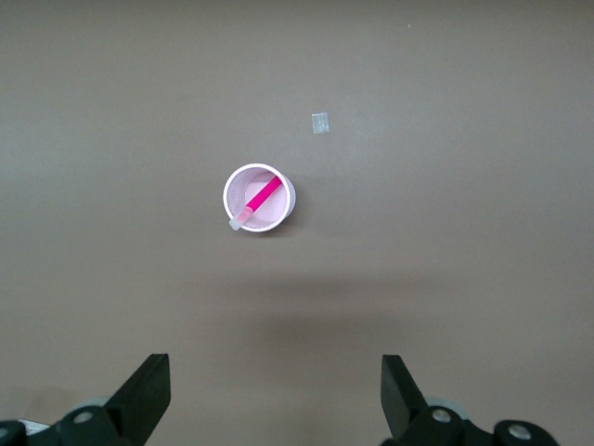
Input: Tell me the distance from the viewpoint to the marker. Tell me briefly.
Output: Maybe 20.4 inches.
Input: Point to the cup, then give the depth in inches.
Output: <244, 188>, 20.7 inches
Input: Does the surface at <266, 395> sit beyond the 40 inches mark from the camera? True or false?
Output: False.
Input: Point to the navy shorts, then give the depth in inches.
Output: This photo doesn't show any navy shorts.
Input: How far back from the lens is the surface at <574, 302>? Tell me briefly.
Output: About 21.2 inches from the camera.
